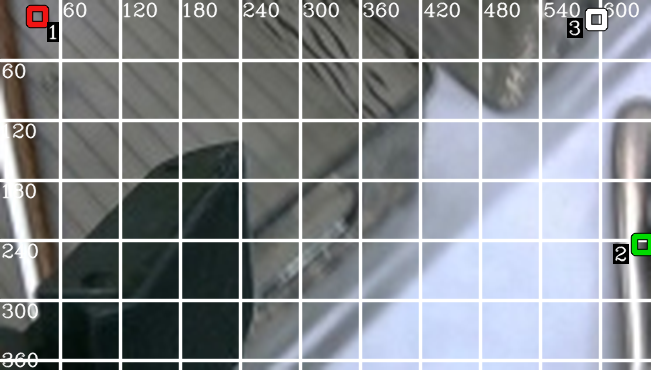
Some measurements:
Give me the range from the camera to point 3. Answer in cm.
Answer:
28.0 cm
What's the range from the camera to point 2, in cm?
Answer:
25.5 cm
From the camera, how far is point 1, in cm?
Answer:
32.1 cm
